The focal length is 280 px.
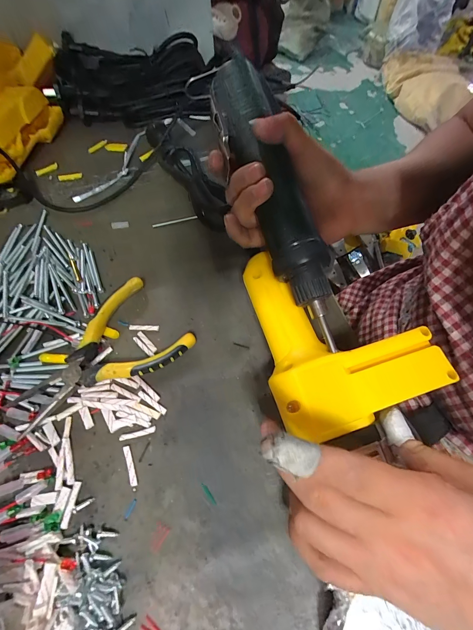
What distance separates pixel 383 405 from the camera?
179 mm

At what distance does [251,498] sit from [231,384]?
0.271 ft

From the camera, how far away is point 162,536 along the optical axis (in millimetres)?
190

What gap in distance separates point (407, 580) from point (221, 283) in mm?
242

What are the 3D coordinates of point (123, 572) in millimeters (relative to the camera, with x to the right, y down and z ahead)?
(-74, 169, 183)

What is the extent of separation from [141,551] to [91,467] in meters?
0.068

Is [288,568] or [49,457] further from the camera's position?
[49,457]

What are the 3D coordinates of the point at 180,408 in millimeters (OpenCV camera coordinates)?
(-46, 77, 230)

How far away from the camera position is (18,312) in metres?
0.275

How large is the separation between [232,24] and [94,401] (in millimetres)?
1099

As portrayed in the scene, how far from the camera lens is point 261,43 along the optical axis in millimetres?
914

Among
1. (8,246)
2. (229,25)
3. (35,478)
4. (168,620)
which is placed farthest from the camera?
(229,25)

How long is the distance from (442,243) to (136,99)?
0.447 meters

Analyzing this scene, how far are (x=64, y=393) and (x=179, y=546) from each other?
14.2cm

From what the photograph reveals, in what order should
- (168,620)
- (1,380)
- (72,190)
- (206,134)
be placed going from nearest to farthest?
(168,620)
(1,380)
(72,190)
(206,134)

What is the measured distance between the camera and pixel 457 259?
20.3cm

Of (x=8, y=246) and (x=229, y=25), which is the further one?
(x=229, y=25)

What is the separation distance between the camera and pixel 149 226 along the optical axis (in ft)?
1.093

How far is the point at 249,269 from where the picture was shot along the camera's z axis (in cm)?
24.0

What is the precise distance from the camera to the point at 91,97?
0.413m

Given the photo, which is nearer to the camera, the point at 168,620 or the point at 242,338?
the point at 168,620

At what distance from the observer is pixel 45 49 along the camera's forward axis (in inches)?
16.10

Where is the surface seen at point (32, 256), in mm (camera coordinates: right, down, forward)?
(-224, -65, 308)
